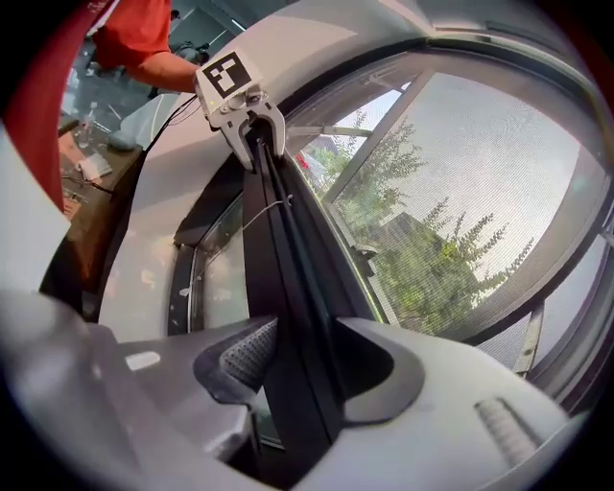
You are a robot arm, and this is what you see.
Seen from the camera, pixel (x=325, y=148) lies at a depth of 48 cm.
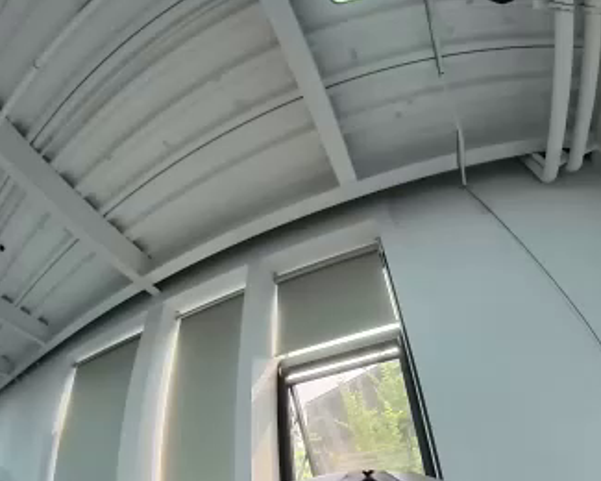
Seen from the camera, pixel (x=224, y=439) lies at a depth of 127 cm.
